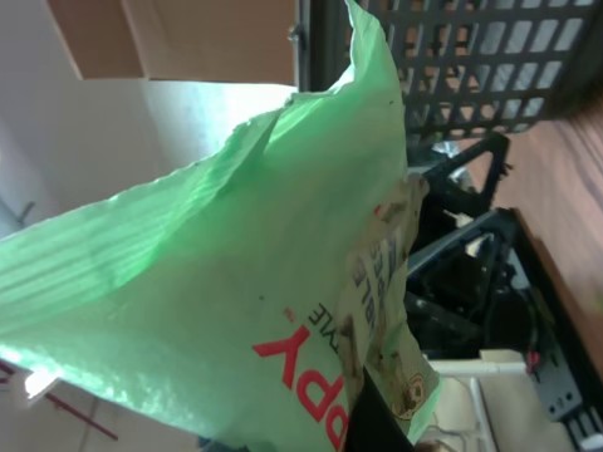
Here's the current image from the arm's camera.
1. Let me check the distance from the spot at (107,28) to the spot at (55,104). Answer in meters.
2.198 meters
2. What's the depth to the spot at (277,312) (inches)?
It's roughly 2.7 inches from the lens.
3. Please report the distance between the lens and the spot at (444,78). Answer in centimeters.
Estimated at 34.1 centimeters.
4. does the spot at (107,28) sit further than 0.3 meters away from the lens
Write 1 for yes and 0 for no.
1
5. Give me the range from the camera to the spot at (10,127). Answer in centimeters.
Roughly 266.0 centimeters from the viewpoint.
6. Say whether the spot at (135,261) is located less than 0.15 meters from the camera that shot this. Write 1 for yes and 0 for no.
1
